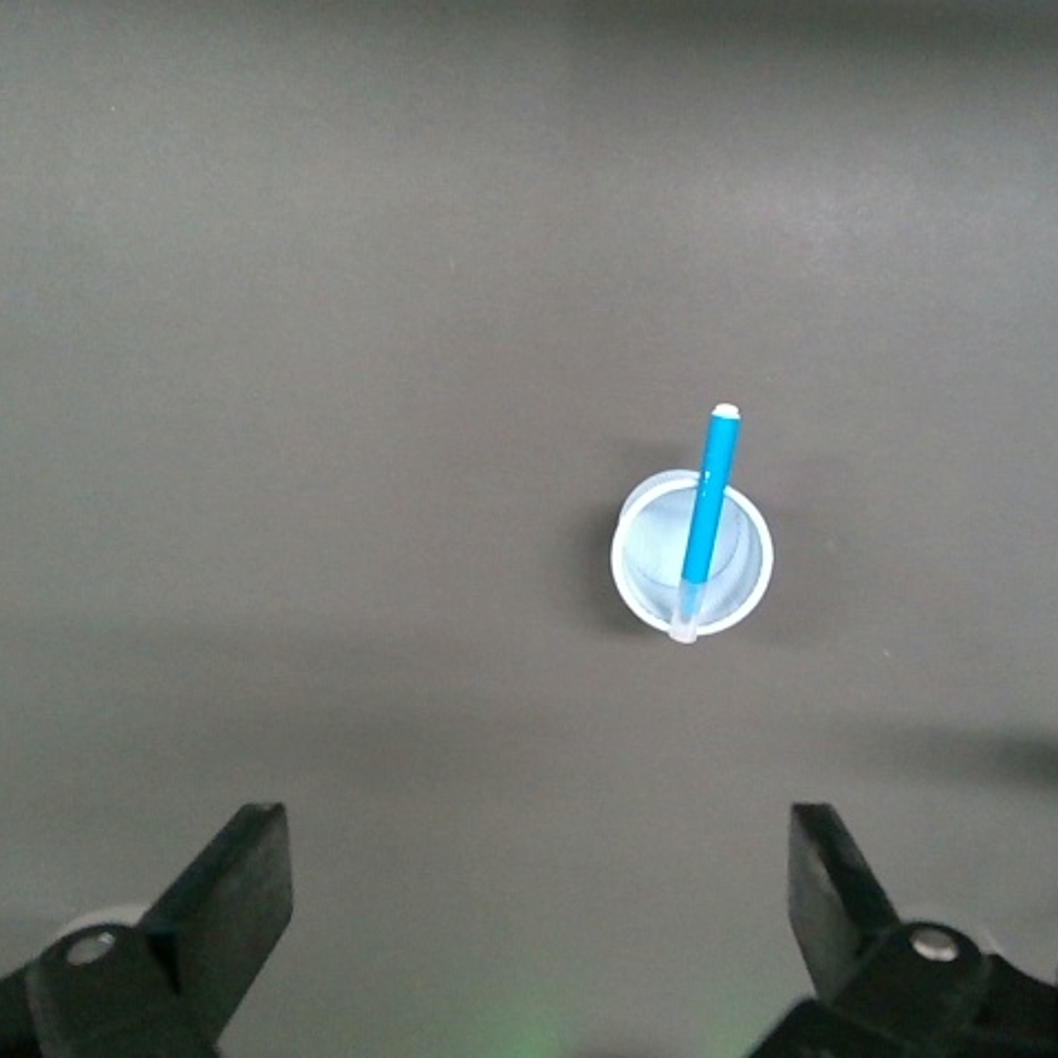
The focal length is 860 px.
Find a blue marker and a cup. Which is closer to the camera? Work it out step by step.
Blue marker: pixel (721, 435), depth ≈ 44.6 cm
Cup: pixel (737, 567), depth ≈ 53.5 cm
Comparison: 44.6 < 53.5
Closer: blue marker
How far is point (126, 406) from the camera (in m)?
0.582
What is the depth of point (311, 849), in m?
0.634
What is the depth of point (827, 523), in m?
0.573
